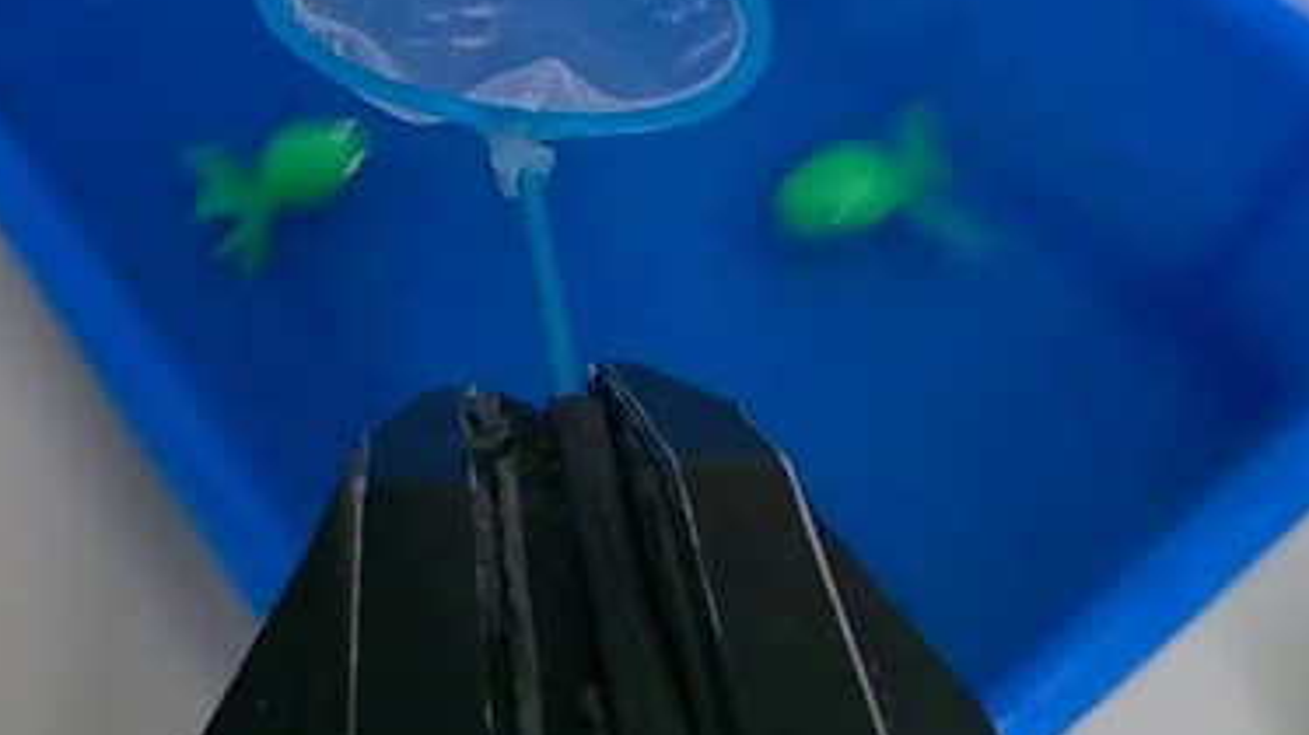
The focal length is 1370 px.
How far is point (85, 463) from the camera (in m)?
0.270
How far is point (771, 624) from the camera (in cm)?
6.3
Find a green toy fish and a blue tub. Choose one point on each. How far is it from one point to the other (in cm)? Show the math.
Green toy fish: at (852, 187), depth ≈ 25.3 cm
Blue tub: at (1251, 257), depth ≈ 23.0 cm
Offset in the image plane ≈ 6.4 cm
Depth offset = 25.3 - 23.0 = 2.3 cm
Distance = √(offset in the image plane² + depth offset²) = √(6.4² + 2.3²) = 6.8 cm
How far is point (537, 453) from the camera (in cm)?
7.8
